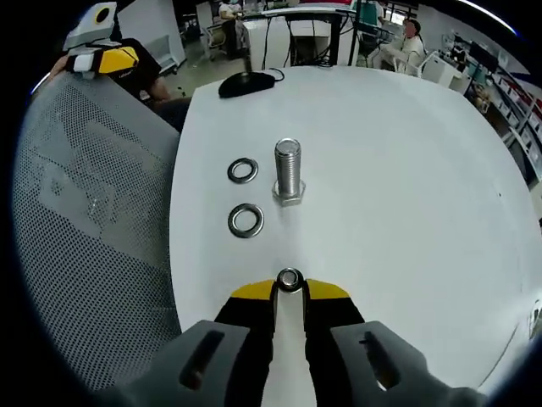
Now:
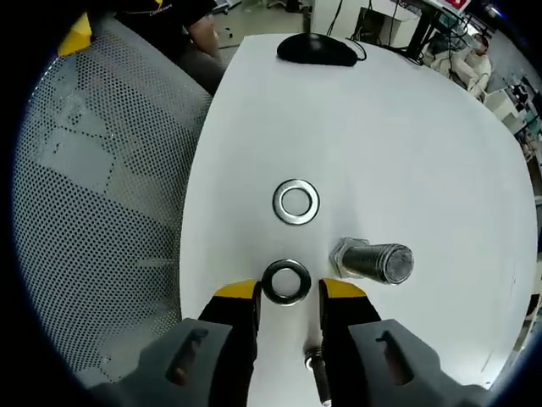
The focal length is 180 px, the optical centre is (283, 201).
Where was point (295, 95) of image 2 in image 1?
[235, 119]
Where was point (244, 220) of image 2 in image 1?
[213, 195]
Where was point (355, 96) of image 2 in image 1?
[276, 106]
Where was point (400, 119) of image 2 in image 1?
[314, 108]
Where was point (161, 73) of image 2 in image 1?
[144, 121]
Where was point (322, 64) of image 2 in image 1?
[251, 94]
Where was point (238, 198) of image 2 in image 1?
[207, 184]
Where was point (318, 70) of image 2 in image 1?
[249, 99]
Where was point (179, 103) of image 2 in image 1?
[160, 141]
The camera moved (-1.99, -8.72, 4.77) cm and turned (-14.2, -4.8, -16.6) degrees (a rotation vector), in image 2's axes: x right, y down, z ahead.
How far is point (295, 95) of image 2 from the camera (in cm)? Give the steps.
Same point in image 1: (235, 119)
Lens distortion: too large to triangulate
Depth by eye ≈ 17.0 cm
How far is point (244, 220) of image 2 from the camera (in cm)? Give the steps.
Same point in image 1: (213, 195)
Lens distortion: small
Corrected for the turn = (213, 195) rotated by (14.2, 4.8, 16.6) degrees = (238, 132)
Disparity in y = 132 - 220 = -88 px
Pixels from centre = 132 - 201 = -69 px
Depth = (focal length · move down - pixels from centre · move ahead) / disparity = (180 · (-8.72) - (-69) · 4.77) / (-88) = (-1569.6 - (-329.13)) / (-88) = -1240.47 / (-88) = 14.1 cm
